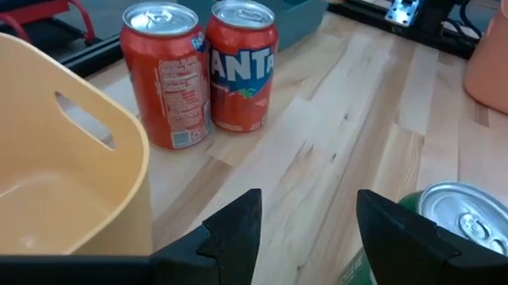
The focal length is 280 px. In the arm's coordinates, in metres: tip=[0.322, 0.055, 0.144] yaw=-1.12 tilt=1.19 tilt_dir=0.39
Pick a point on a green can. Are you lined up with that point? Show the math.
Green can: pixel (462, 225)
Where the gripper would land, going straight down: below the image
Gap right in the image ≈ 0.074 m
Gap up in the image ≈ 0.004 m
Image right, in the arm's axes = (cos(yaw), sin(yaw)) = (cos(-1.12), sin(-1.12)) = (0.436, -0.900)
Image up, in the arm's axes = (-sin(yaw), cos(yaw)) = (0.900, 0.436)
Move = gap right * image right + gap up * image up = 0.074 * (0.436, -0.900) + 0.004 * (0.900, 0.436) = (0.036, -0.065) m
Target = tip + move = (0.322, 0.055) + (0.036, -0.065) = (0.358, -0.010) m
Distance to move = sqrt(0.036^2 + (-0.065)^2) = 0.074 m
Lined up (within 0.02 m)? 0.074 >= 0.02, so no
